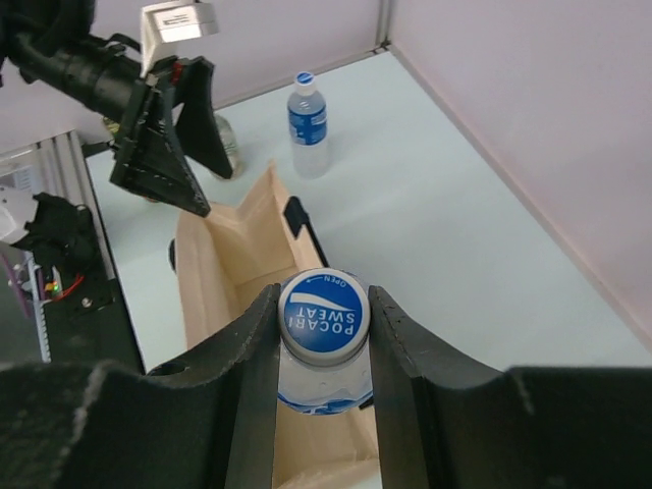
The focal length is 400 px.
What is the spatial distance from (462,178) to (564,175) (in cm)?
17.4

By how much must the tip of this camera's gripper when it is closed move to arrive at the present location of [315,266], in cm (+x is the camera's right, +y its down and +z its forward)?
(-1.5, 0.3, 27.1)

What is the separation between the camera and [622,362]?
23.72 inches

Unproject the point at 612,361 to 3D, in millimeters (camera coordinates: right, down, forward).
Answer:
(432, 174, 603)

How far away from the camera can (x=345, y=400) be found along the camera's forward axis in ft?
0.467

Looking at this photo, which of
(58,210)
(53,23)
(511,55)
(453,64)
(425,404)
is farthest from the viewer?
(453,64)

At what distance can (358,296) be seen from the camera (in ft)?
0.400

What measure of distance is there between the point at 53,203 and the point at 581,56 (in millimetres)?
777

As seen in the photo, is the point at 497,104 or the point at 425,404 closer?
the point at 425,404

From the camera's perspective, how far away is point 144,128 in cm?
32.9

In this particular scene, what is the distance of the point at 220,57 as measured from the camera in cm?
82.7

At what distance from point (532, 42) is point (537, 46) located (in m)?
0.012

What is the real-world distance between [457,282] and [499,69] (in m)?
0.377

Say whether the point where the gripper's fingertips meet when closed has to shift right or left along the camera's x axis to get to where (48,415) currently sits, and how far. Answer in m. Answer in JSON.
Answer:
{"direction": "left", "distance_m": 0.021}

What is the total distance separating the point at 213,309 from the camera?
1.361 feet

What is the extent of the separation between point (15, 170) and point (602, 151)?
102.9cm

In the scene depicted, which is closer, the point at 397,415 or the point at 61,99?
the point at 397,415

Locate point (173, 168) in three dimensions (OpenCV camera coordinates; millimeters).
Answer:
(-139, -70, 351)

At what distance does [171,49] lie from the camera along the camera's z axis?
33.3cm

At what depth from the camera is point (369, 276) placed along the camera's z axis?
26.24 inches

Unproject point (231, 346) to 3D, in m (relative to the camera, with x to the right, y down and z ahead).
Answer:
(-0.022, 0.022, 0.087)

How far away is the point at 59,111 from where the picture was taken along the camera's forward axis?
2.526 ft

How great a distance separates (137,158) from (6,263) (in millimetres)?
510

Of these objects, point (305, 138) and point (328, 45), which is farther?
point (328, 45)

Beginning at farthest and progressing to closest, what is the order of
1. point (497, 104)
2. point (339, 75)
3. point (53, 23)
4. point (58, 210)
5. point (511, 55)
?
point (339, 75) > point (497, 104) > point (511, 55) > point (58, 210) > point (53, 23)

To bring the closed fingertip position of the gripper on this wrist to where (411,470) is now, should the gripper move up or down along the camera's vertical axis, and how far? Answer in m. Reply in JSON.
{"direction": "down", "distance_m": 0.025}

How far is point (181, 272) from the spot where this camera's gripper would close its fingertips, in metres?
0.300
